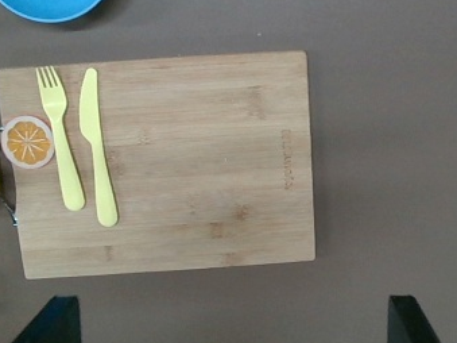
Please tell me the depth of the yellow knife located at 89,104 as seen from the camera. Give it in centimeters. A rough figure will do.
56 cm
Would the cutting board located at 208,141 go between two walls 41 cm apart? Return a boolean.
true
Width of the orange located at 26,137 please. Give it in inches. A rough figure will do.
2 in
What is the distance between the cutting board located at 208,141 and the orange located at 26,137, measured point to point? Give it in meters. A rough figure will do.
0.19 m
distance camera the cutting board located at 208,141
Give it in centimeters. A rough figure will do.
57 cm
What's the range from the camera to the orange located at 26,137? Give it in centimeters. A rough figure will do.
56 cm
